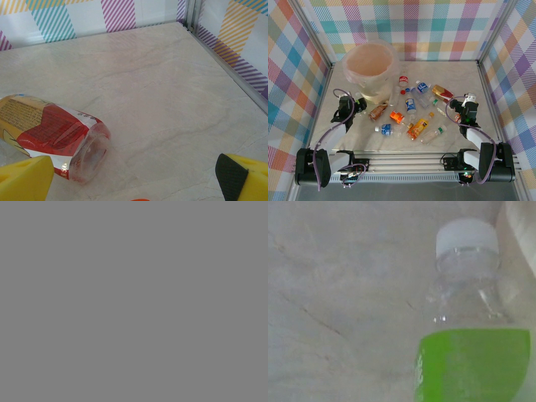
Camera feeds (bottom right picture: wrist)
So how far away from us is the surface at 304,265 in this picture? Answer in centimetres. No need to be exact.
Somewhere near 23 centimetres.
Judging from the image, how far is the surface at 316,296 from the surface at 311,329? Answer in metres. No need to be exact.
Roughly 0.02 metres.
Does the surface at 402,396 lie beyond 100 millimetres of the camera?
yes
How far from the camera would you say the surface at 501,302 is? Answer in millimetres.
The camera is 170 millimetres from the surface at 501,302.
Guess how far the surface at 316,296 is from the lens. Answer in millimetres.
Close to 219 millimetres.
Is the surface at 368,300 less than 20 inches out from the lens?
yes
